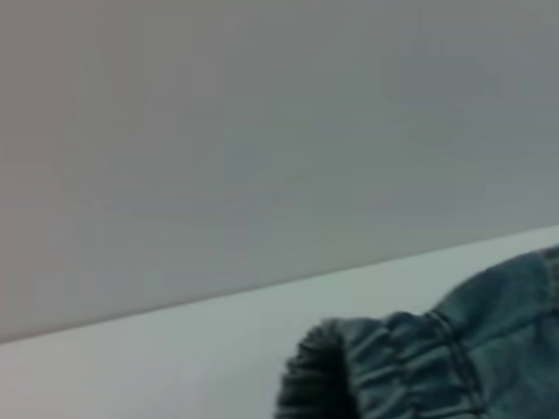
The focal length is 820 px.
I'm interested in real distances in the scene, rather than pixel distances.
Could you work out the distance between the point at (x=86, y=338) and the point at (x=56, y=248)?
1.6 inches
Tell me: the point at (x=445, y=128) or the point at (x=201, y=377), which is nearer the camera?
the point at (x=201, y=377)
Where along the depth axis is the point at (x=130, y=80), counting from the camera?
13.4 inches
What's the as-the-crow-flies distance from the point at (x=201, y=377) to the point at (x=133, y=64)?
5.1 inches
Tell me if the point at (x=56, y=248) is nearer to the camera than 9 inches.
no
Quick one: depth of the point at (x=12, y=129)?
13.1 inches
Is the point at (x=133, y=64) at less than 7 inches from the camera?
no
